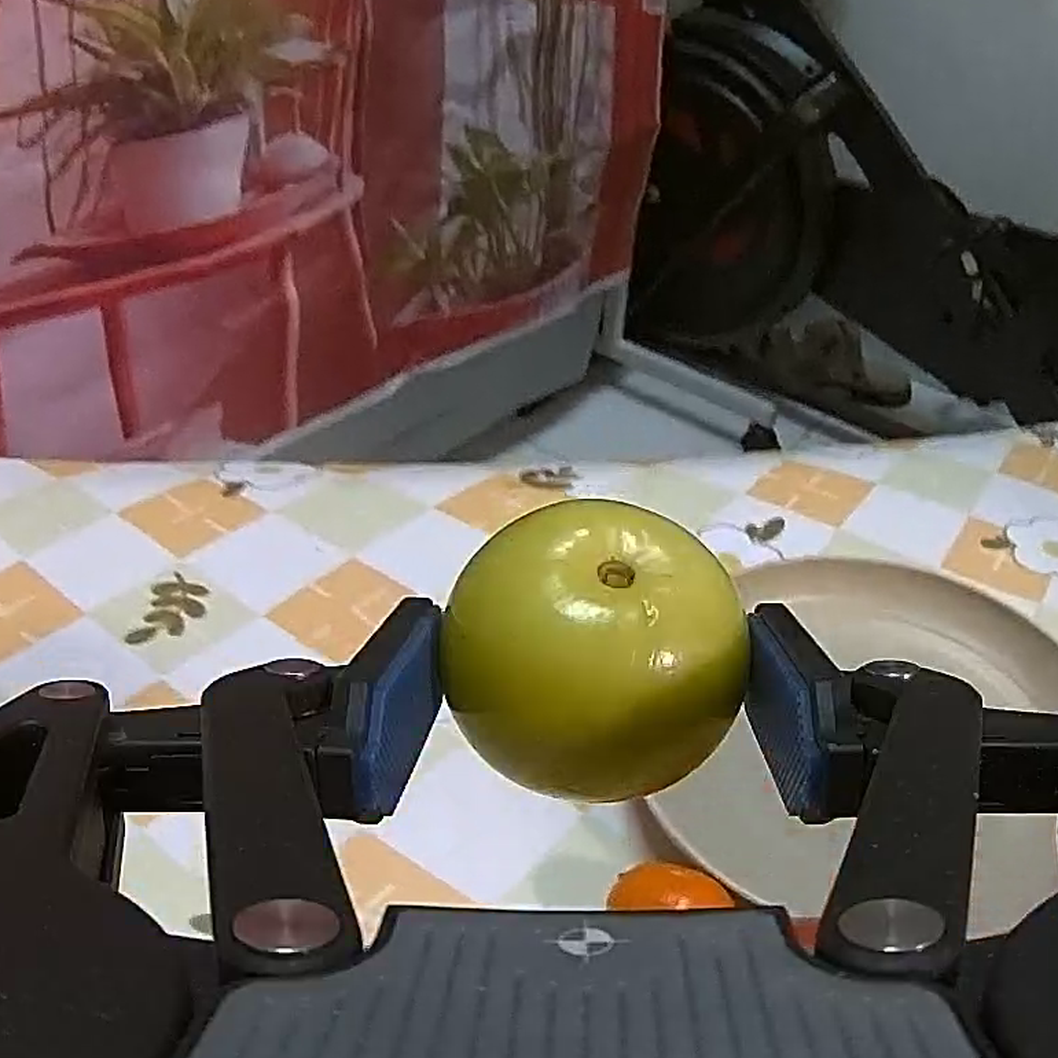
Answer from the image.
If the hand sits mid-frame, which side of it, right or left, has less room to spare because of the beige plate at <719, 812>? right
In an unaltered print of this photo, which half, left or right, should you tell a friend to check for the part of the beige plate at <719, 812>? right
